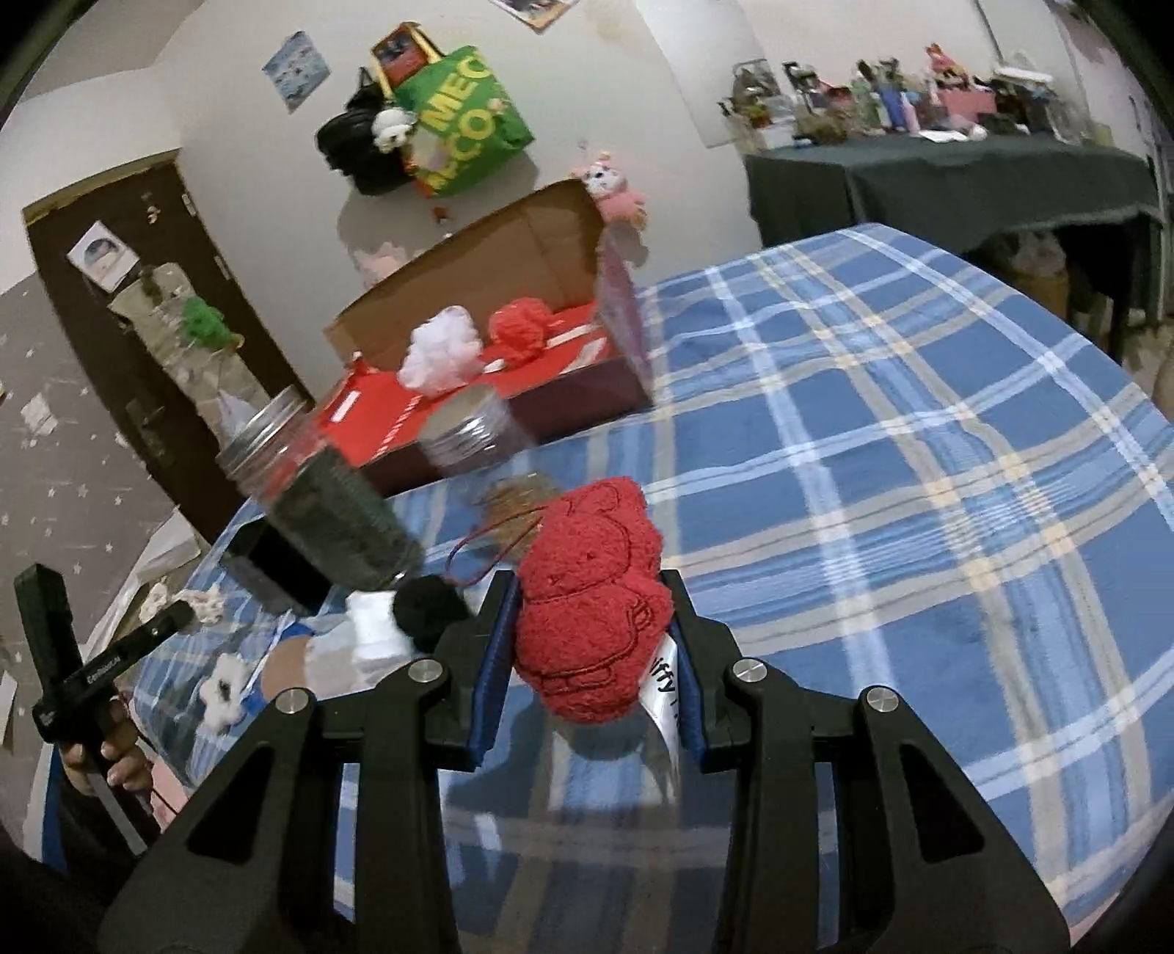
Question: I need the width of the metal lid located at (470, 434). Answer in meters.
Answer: approx. 0.04m

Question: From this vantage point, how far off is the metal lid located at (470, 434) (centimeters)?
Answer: approx. 18cm

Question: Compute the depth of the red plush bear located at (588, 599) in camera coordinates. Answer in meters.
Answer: approx. 0.10m

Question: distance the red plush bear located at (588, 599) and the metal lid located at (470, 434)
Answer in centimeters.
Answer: approx. 10cm

